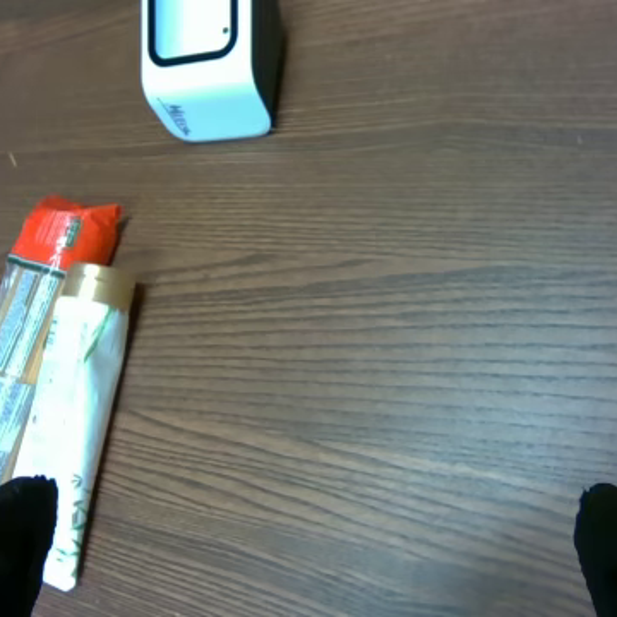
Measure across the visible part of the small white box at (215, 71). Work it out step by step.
Actual span ≈ 10.2 cm
Edge pixels: (141, 71), (280, 71)
Apparent span = 280 − 141 = 139 px
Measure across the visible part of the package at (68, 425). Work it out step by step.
Actual span ≈ 5.2 cm
Edge pixels: (30, 417), (104, 433)
Apparent span = √((104 − 30)² + (433 − 417)²) = 76 px
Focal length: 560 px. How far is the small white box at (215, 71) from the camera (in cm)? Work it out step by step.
Depth = focal length × actual span ÷ apparent span = 560 × 10.2 ÷ 139 = 41.1 cm
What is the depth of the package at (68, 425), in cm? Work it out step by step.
Depth = focal length × actual span ÷ apparent span = 560 × 5.2 ÷ 76 = 38.3 cm
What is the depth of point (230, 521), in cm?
34.6
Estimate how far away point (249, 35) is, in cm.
37.3
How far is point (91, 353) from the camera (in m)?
0.374
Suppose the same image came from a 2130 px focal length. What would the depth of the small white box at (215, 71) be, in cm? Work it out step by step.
Depth = focal length × actual span ÷ apparent span = 2130 × 10.2 ÷ 139 = 156.3 cm
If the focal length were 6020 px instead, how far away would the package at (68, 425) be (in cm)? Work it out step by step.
Depth = focal length × actual span ÷ apparent span = 6020 × 5.2 ÷ 76 = 411.9 cm
